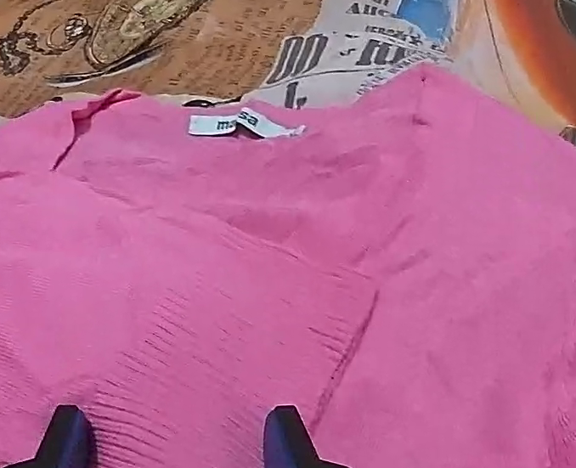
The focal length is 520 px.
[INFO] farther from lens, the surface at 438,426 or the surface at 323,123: surface at 323,123
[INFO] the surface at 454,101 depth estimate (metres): 0.212
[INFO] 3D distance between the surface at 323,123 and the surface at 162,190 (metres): 0.083
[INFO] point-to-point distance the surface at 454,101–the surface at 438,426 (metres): 0.145
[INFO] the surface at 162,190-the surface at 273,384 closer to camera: surface at 273,384
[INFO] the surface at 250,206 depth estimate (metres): 0.173
